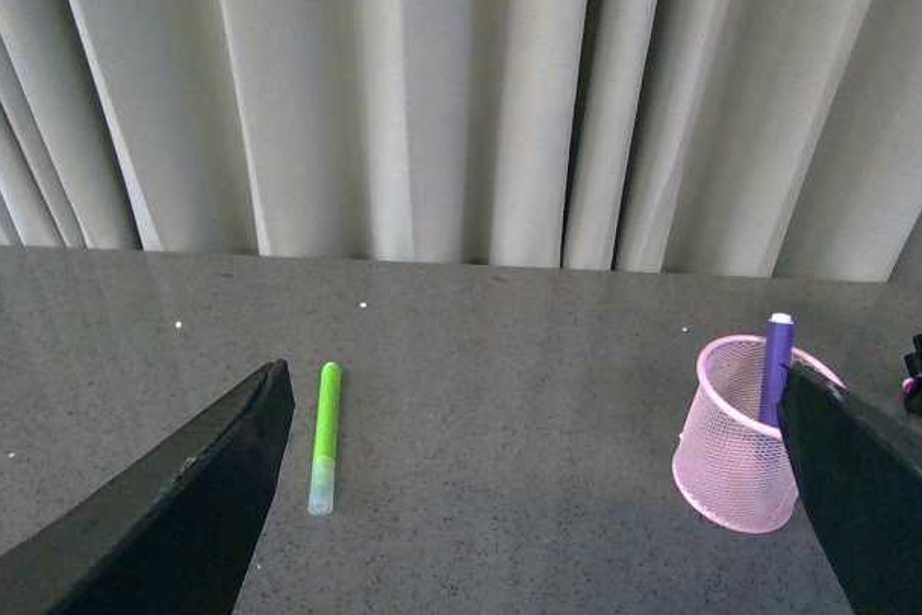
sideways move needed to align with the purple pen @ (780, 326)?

Looks like 0.190 m right.

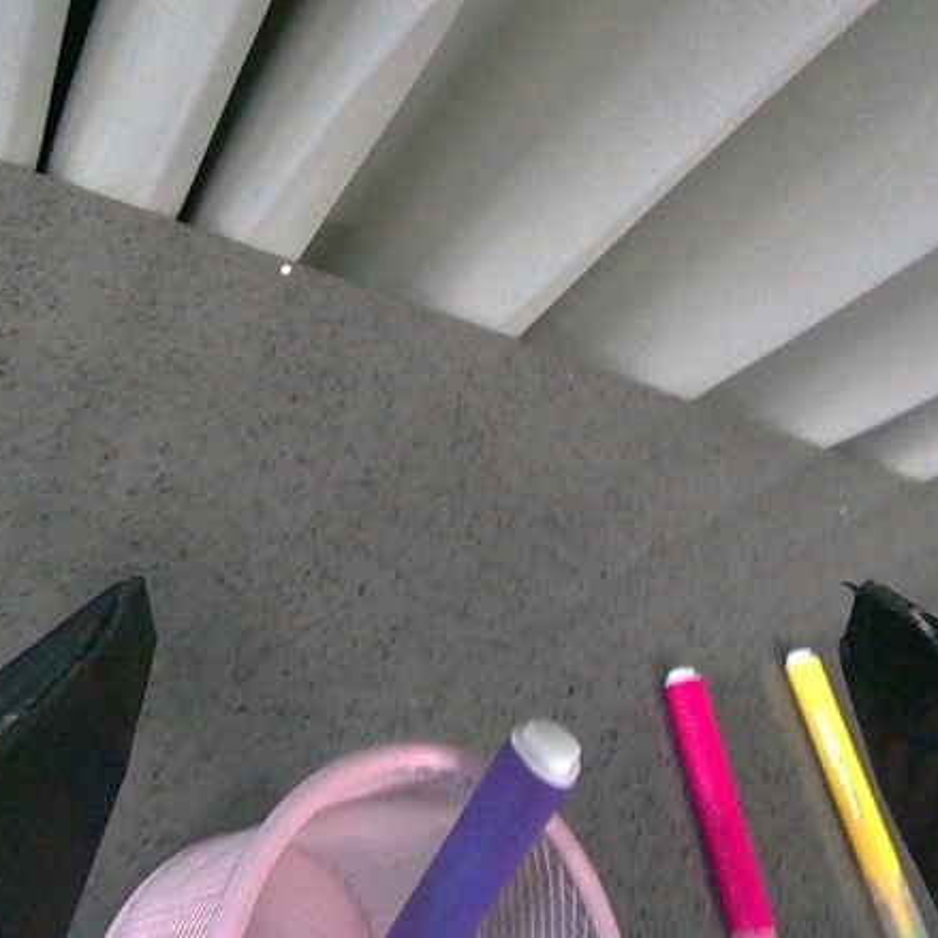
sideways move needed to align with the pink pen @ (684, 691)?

Looks like 0.106 m right.

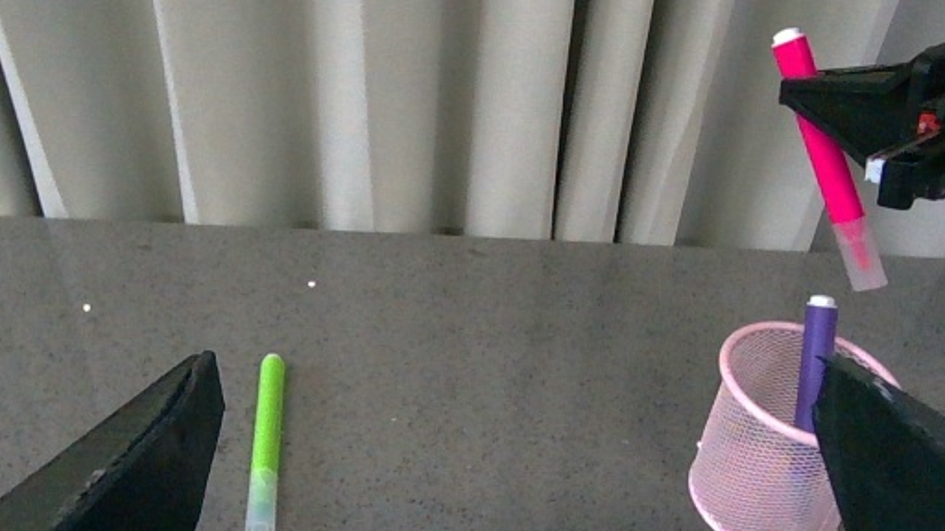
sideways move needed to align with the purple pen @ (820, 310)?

Looks like 0.192 m right.

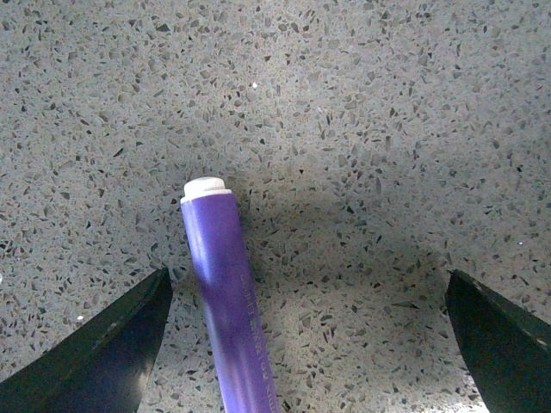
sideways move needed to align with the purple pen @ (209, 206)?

Looks like 0.027 m left.

